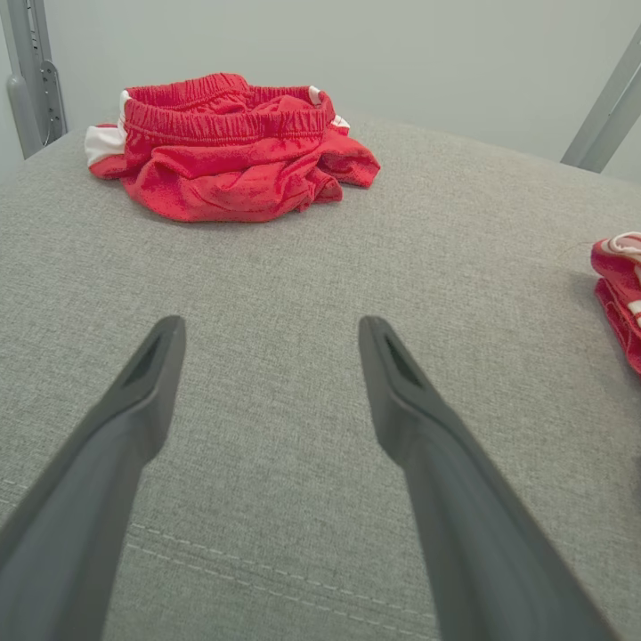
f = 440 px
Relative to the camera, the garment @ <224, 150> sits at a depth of 10.8 inches.
